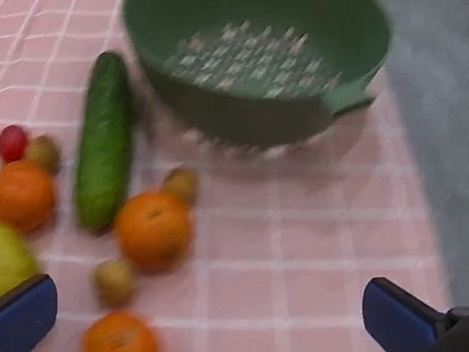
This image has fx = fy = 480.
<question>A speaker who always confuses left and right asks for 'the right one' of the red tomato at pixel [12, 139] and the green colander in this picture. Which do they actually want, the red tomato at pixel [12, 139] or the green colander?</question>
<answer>the red tomato</answer>
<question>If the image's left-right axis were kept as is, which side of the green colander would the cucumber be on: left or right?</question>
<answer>left</answer>
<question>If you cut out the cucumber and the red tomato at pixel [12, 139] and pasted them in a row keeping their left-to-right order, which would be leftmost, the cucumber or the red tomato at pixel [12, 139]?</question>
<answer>the red tomato</answer>
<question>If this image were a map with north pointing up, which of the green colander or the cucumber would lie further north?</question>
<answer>the green colander</answer>
